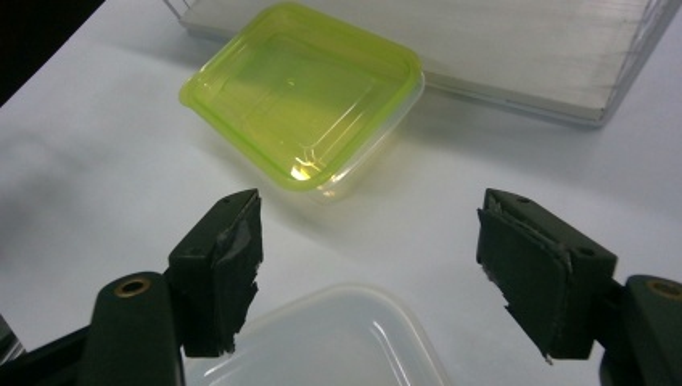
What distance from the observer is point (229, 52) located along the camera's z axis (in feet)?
0.852

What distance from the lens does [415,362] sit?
0.181 meters

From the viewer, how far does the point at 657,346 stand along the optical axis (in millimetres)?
51

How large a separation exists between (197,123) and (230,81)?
7.3 centimetres

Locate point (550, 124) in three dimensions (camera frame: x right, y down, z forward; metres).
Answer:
(0.129, -0.042, 0.213)

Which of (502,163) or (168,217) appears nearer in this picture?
(502,163)

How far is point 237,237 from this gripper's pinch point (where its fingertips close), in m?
0.046

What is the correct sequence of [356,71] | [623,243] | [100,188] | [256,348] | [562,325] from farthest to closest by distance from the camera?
[100,188] → [356,71] → [256,348] → [623,243] → [562,325]

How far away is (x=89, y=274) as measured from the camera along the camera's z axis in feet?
0.893

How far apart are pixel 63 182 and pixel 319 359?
304 mm

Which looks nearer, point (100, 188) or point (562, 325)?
point (562, 325)

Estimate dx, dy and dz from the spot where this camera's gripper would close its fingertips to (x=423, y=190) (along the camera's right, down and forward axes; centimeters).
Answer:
(4.4, -0.8, 10.8)

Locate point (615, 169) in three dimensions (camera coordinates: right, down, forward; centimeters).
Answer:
(15.2, -1.3, 19.1)

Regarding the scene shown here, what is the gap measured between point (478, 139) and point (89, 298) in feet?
0.994

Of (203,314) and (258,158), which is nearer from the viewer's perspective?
(203,314)

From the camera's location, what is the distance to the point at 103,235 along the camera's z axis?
0.286 metres

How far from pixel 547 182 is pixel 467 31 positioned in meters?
0.120

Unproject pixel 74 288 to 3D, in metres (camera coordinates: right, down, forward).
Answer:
(-0.207, 0.075, 0.270)

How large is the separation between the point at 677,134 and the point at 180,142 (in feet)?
1.134

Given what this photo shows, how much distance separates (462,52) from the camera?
23.8 cm

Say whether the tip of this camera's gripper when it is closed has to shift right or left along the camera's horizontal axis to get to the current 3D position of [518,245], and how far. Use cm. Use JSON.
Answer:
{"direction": "right", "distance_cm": 3.1}

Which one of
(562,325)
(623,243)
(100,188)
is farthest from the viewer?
(100,188)

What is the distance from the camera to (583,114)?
199mm

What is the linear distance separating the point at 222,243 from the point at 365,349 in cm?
14.5

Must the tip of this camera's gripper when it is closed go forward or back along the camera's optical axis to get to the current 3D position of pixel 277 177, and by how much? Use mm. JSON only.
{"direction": "forward", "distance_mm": 86}

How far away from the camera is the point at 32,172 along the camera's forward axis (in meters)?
0.352

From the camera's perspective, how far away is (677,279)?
163mm
